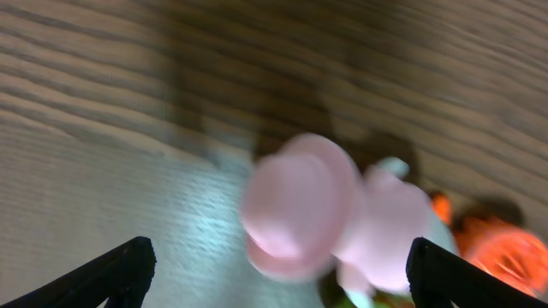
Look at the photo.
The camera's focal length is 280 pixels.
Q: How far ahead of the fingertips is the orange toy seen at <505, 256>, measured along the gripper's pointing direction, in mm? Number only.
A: 44
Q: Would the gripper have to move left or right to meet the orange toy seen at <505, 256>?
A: right
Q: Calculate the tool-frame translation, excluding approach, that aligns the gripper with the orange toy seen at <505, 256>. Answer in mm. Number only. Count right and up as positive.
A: (131, -48)
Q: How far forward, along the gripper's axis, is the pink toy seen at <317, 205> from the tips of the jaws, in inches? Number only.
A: 0.7
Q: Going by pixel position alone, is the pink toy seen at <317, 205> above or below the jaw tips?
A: above
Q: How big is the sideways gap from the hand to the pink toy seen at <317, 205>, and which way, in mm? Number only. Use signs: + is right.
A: 17
